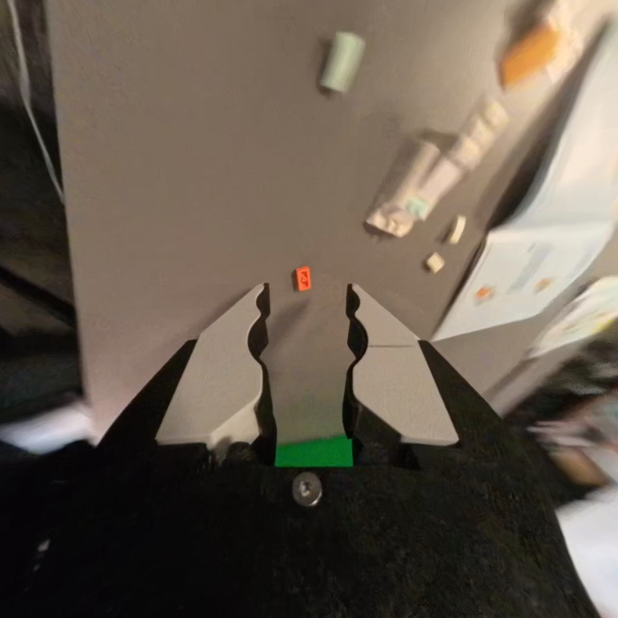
**Question:** Depth reading at the spot at (292,245)? Give it in m. Tell me briefly.
**Answer:** Around 0.157 m.

**Question:** please estimate depth for the spot at (616,506)
Give it in m. Tell me briefly.
**Answer:** It's 4.406 m away.

**Question:** What distance separates the spot at (271,59) from the camera? Give it in m. Tell me briefly.
**Answer:** Close to 0.102 m.

**Question:** What distance is the spot at (284,223) from the camera at? Give it in m. Tell me briefly.
**Answer:** Roughly 0.146 m.

**Question:** Of the spot at (126,9) and the spot at (300,386), which has the smaller depth? Tell me briefly.
**Answer:** I'd say the spot at (126,9).

**Question:** Report the depth value at the spot at (393,359). Give it in m. Tell me briefly.
**Answer:** Roughly 0.085 m from the viewpoint.

